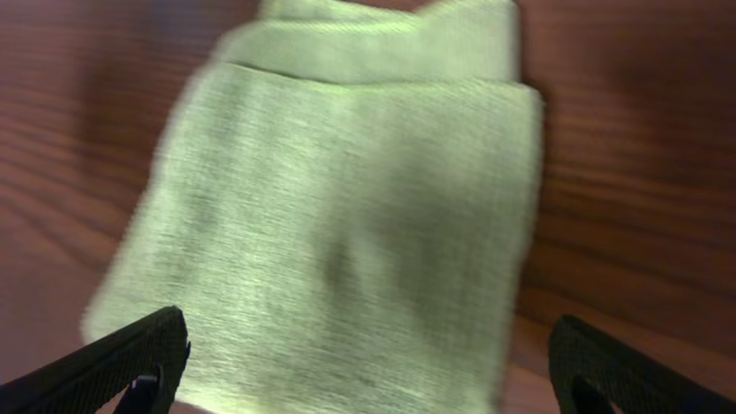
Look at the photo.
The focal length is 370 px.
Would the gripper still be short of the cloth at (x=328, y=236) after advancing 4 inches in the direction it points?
no
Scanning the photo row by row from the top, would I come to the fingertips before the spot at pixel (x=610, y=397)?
yes
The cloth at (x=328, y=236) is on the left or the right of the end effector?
left
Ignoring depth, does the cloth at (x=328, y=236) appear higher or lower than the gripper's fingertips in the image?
higher
